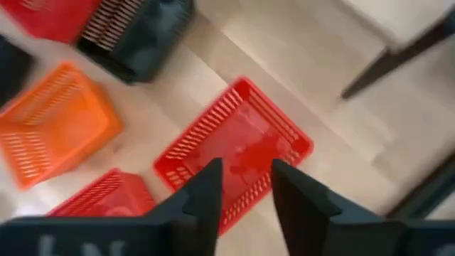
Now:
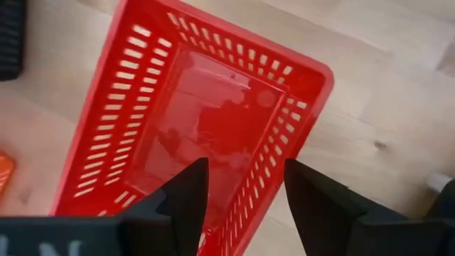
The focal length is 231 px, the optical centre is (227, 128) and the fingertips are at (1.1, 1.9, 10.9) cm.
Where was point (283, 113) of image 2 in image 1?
[287, 156]
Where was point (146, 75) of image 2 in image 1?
[225, 111]
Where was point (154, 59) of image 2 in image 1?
[232, 104]
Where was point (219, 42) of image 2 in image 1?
[267, 109]
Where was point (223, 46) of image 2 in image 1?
[268, 112]
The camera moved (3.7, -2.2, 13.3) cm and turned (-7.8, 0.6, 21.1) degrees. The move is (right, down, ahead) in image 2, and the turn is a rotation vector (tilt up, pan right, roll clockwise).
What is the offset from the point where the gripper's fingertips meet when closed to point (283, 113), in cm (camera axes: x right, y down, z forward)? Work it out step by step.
Same point in image 1: (287, 156)
Lens distortion: small
Corrected for the turn = (287, 156) rotated by (7.8, -0.6, -21.1) degrees = (285, 102)
Shift in y = 102 - 113 = -11 px
Pixels from centre = 102 - 128 = -26 px
Depth = (focal length × move down - pixels from centre × move ahead) / shift = (231 × (-2.2) - (-26) × 13.3) / (-11) = (-508.2 - (-345.8)) / (-11) = -162.4 / (-11) = 14.8 cm
Right of the camera = (x - centre x) × depth / focal length = (283 - 227) × 14.8 / 231 = 3.6 cm
Down from the camera = (y - centre y) × depth / focal length = (113 - 128) × 14.8 / 231 = -1.0 cm
Offset = (right, down, depth) - fingertips = (3.6, -1.0, 14.8) - (1.1, 1.9, 10.9) = (2.5, -2.9, 3.9) cm
Between the fingers? no
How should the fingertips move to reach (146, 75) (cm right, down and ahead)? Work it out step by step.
Same point in image 1: (225, 111)
Lens distortion: small
Corrected for the turn = (225, 111) rotated by (7.8, -0.6, -21.1) degrees = (211, 82)
Shift in x = 211 - 146 = 65 px
Pixels from centre = 211 - 227 = -16 px
Depth = (focal length × move right - pixels from centre × move ahead) / shift = (231 × 3.7 - (-16) × 13.3) / 65 = (854.7 - (-212.8)) / 65 = 1067.5 / 65 = 16.4 cm
Right of the camera = (x - centre x) × depth / focal length = (146 - 227) × 16.4 / 231 = -5.8 cm
Down from the camera = (y - centre y) × depth / focal length = (75 - 128) × 16.4 / 231 = -3.8 cm
Offset = (right, down, depth) - fingertips = (-5.8, -3.8, 16.4) - (1.1, 1.9, 10.9) = (-6.9, -5.7, 5.5) cm
Between the fingers? no
